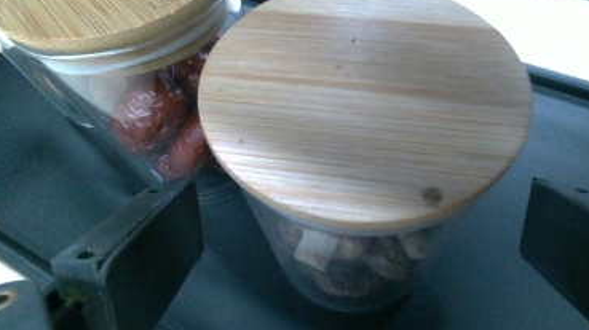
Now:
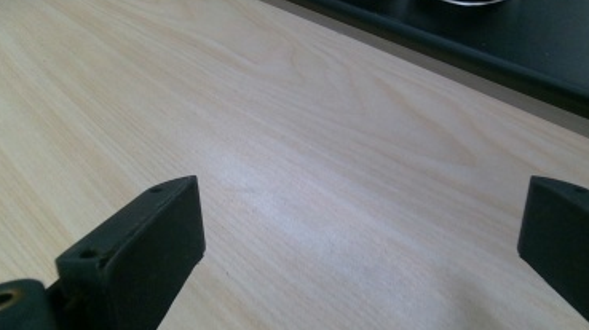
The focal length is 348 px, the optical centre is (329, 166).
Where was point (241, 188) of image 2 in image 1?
out of view
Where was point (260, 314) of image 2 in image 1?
out of view
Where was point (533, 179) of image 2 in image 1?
on the gripper
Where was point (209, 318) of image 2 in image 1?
out of view
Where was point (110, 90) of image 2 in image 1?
out of view
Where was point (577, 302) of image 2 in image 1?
on the gripper
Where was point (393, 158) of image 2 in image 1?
out of view
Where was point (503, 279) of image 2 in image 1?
out of view
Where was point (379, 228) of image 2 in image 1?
out of view
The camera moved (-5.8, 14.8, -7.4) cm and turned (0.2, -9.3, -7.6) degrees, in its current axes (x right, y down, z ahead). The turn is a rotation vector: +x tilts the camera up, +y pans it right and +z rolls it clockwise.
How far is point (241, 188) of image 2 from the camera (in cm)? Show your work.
In image 1: out of view, so can't triangulate
Depth ~ 15.3 cm
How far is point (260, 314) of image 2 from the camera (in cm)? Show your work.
In image 1: out of view, so can't triangulate
Depth ~ 12.3 cm
